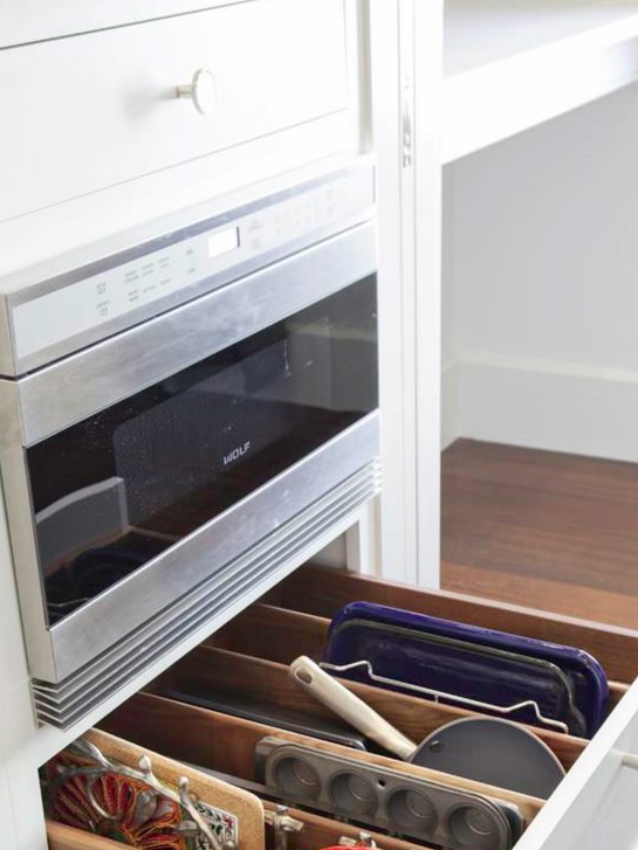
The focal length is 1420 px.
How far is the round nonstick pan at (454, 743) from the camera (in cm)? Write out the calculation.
Edges: (305, 689), (565, 772)
Physical size ≈ 25.4 cm
Size in pixels = √((565 − 305)² + (772 − 689)²) = 273 px
Depth = focal length × physical size / size in pixels = 1420 × 25.4 / 273 = 132.1 cm
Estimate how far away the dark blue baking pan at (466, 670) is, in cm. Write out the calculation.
Edges: (328, 631), (610, 701)
Physical size ≈ 29.3 cm
Size in pixels = √((610 − 328)² + (701 − 631)²) = 291 px
Depth = focal length × physical size / size in pixels = 1420 × 29.3 / 291 = 143.0 cm
